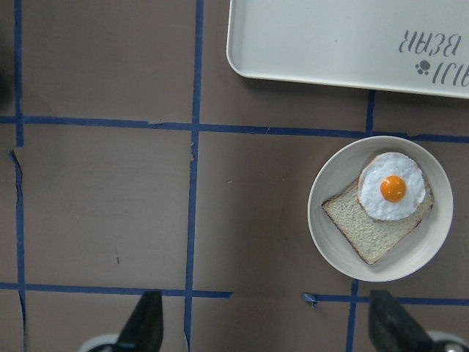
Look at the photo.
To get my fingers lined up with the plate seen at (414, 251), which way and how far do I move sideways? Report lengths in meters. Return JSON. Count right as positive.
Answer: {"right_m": 0.238}
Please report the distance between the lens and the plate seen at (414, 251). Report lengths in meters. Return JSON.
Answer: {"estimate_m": 0.478}
